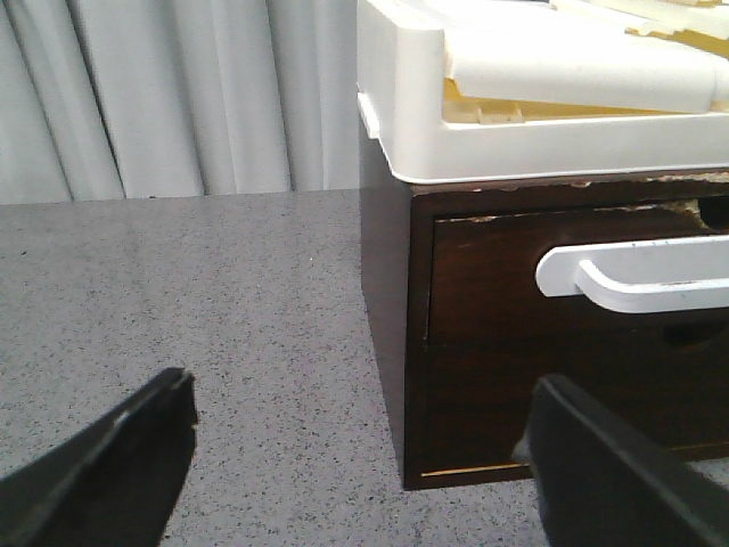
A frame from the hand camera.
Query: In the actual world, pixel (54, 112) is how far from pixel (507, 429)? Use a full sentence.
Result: Measured point to point, pixel (54, 112) and pixel (507, 429) are 67.5 cm apart.
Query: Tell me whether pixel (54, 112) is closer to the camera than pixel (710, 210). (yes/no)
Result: No.
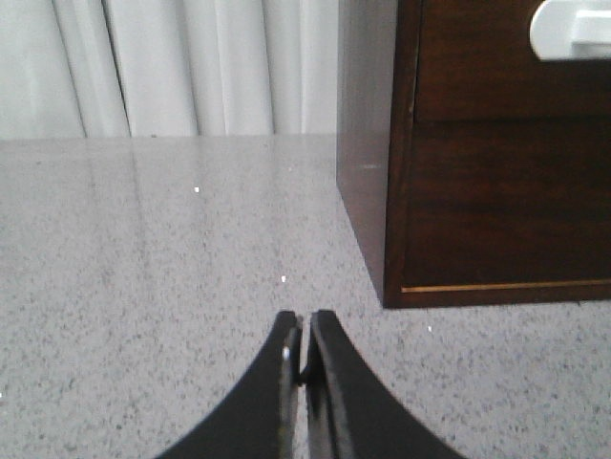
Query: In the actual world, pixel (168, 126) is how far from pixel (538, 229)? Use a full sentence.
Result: Measured point to point, pixel (168, 126) and pixel (538, 229) are 61.1 cm apart.
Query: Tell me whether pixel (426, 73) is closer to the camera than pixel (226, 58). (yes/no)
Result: Yes.
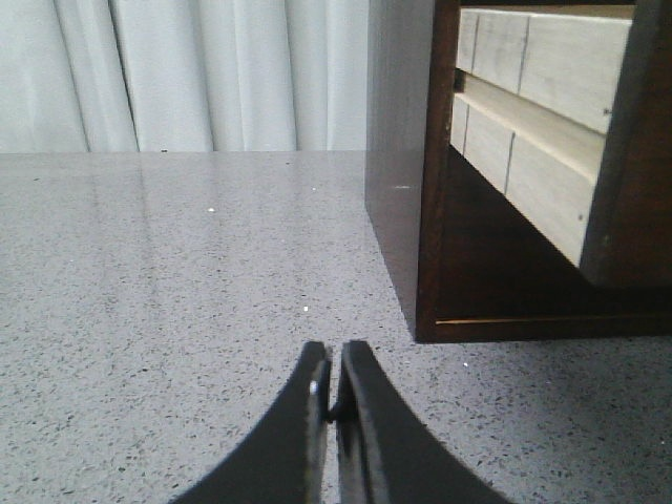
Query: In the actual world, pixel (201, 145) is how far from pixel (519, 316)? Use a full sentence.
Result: Measured point to point, pixel (201, 145) and pixel (519, 316) are 57.8 cm apart.
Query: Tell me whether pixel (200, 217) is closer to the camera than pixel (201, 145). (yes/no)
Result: Yes.
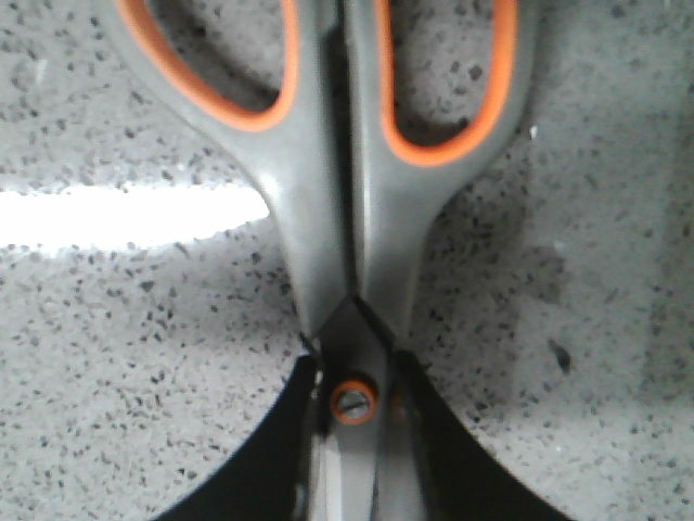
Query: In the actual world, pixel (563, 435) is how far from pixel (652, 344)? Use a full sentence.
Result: Measured point to point, pixel (563, 435) and pixel (652, 344) are 3.2 cm apart.
